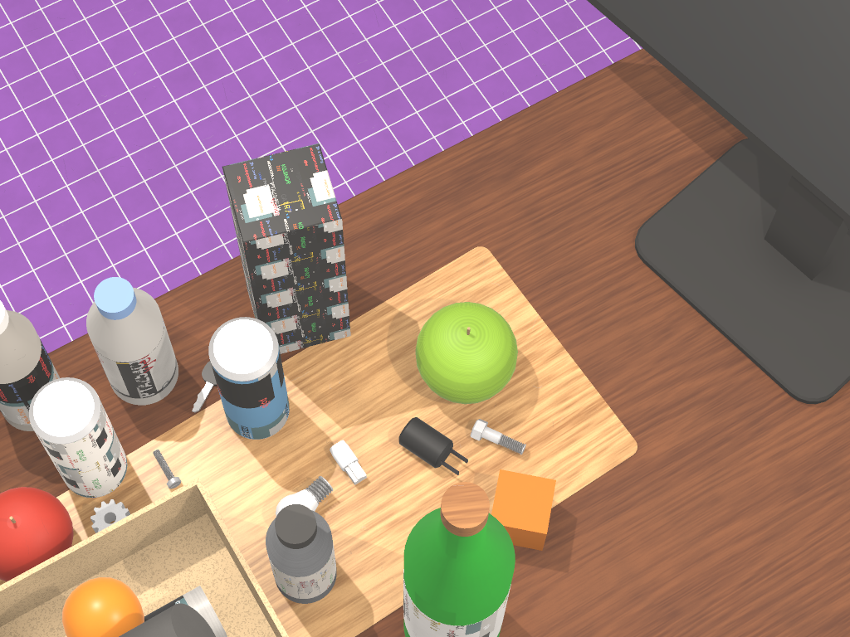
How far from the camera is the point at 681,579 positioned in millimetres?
1273

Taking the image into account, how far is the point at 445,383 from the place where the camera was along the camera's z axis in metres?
1.28

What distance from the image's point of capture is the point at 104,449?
1.22 meters

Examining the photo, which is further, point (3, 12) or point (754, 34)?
point (3, 12)

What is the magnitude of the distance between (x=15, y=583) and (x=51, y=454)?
0.325 ft

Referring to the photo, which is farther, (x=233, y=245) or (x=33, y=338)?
(x=233, y=245)

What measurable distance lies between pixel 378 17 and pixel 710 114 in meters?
1.22

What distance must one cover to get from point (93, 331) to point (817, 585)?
605mm

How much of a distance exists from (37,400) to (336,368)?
26.6 cm

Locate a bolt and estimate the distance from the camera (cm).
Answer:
[167, 470], 129.6 cm

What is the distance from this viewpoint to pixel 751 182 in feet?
4.64

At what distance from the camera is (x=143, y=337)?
1.23 metres

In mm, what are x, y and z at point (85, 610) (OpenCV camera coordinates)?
(-245, 211, 1151)

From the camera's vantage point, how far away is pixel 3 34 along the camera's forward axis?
2.57 m

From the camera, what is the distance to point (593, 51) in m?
2.57

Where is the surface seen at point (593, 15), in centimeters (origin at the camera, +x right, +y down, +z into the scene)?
(27.5, -49.3, 259.6)

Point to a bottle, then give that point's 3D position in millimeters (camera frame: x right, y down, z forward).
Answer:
[301, 554], at (-90, 172, 1165)

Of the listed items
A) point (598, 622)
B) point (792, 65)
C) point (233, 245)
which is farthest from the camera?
point (233, 245)

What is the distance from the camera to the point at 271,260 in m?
1.19
